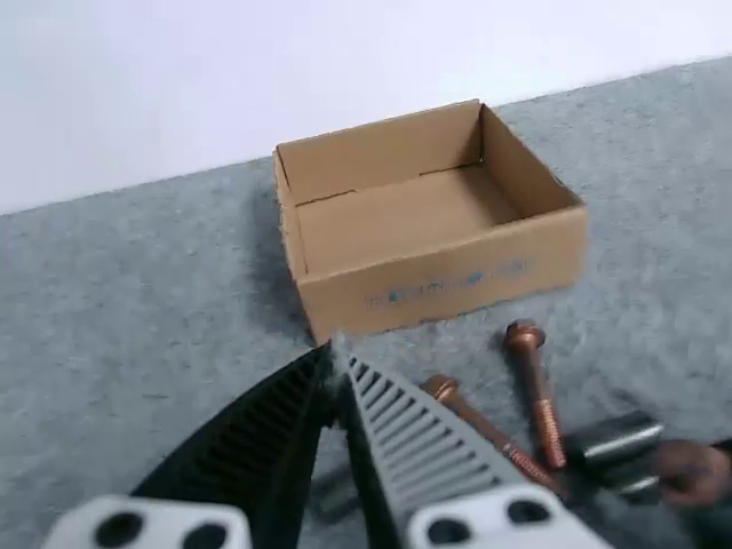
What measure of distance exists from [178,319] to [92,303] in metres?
0.071

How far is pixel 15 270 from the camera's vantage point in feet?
1.264

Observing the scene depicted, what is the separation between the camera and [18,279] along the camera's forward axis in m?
0.376

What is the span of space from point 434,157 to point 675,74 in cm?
25.2

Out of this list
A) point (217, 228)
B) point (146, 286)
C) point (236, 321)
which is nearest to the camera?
point (236, 321)

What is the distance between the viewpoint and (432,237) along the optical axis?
0.337 metres

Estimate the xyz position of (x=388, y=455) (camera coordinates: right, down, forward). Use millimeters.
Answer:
(4, 32, 92)

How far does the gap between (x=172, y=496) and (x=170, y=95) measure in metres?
0.398

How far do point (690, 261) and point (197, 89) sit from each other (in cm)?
36.7

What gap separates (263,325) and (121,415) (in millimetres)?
86

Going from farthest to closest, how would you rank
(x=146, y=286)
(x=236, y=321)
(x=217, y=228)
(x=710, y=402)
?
1. (x=217, y=228)
2. (x=146, y=286)
3. (x=236, y=321)
4. (x=710, y=402)

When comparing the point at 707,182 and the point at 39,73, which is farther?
the point at 39,73

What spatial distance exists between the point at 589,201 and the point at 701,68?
0.237 m

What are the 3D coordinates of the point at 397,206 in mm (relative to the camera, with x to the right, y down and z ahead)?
(23, -50, 369)

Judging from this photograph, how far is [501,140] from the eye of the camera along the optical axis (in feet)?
1.162

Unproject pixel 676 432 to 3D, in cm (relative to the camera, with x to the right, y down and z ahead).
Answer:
(13.0, 6.5, 21.6)

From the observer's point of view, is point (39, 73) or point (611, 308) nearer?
point (611, 308)

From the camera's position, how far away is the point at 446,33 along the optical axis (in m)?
0.421

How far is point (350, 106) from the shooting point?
0.445 m

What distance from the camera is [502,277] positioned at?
27.2 cm

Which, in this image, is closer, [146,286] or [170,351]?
[170,351]

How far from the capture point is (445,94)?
0.453m

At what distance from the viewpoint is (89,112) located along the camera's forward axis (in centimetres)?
41.2
